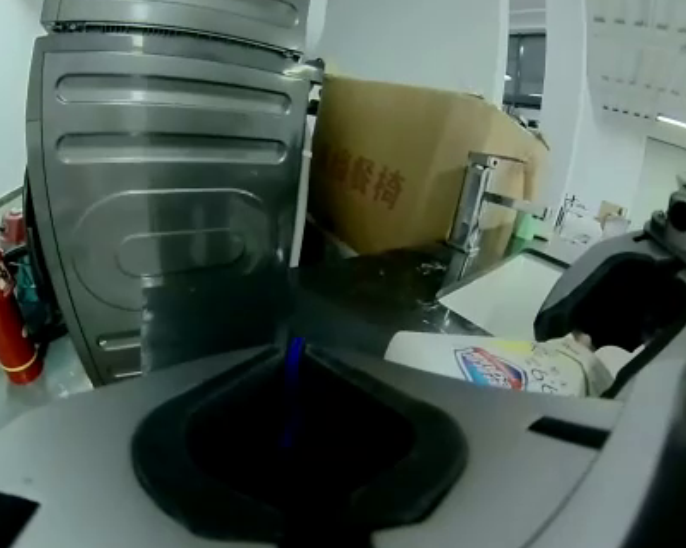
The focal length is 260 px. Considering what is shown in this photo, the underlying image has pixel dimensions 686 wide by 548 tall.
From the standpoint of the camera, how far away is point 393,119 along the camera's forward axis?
51.7 cm

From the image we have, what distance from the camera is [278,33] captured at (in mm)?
330

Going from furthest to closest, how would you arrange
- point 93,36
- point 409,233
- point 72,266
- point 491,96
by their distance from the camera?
point 491,96
point 409,233
point 72,266
point 93,36

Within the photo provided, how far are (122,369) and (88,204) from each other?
0.39 metres

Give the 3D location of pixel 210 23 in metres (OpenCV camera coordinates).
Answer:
(-0.196, -0.394, 0.252)

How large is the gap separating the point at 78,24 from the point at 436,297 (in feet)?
2.07

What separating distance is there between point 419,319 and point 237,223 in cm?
38.5

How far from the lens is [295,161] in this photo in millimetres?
501

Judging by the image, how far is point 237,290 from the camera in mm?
252

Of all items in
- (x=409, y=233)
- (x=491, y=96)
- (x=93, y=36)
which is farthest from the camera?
(x=491, y=96)

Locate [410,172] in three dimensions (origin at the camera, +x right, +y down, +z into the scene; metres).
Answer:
(0.151, -0.212, 0.529)

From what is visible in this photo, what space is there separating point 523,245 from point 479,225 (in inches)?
9.15

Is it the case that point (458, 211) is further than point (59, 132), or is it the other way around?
point (458, 211)

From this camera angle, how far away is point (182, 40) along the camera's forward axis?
0.25 metres

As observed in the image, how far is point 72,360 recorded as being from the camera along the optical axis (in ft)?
1.96

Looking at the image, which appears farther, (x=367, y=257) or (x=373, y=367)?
(x=367, y=257)

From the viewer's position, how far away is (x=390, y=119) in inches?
20.59

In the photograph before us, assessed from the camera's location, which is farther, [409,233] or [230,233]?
[409,233]

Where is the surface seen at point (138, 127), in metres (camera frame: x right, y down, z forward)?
(-0.314, -0.219, 0.278)

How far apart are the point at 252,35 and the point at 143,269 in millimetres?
482

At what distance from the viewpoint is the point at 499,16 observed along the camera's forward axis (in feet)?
2.11

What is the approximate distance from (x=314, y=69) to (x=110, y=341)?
0.72 metres

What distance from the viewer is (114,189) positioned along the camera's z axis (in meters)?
0.30
